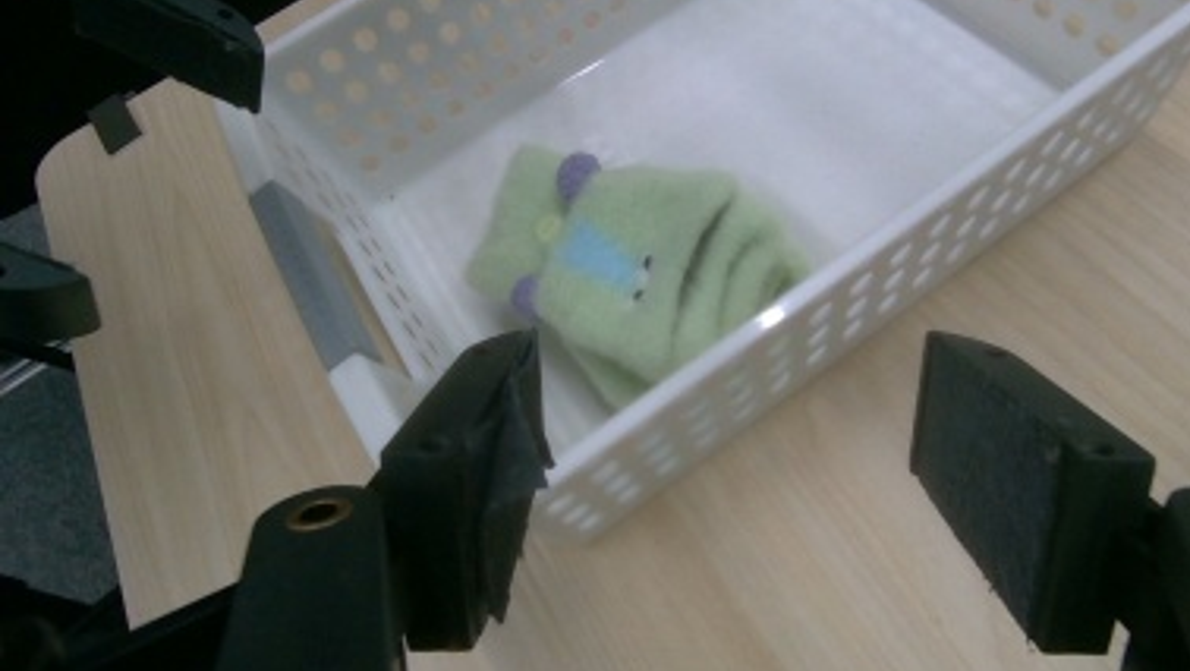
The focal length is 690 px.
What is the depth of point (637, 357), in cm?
21.2
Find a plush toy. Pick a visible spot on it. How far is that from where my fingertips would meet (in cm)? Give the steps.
Where the fingertips would meet: at (720, 370), depth ≈ 11.2 cm
Plush toy: at (637, 256), depth ≈ 22.7 cm
Forward = object depth - fingertip depth = 22.7 - 11.2 = 11.5 cm
Right of the fingertips ≈ -1.8 cm
Down from the fingertips ≈ -3.1 cm
Straight-line distance = √(forward² + right² + down²) = √(11.5² + (-1.8)² + (-3.1)²) = 12.0 cm
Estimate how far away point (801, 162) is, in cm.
28.6
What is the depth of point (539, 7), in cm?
30.2
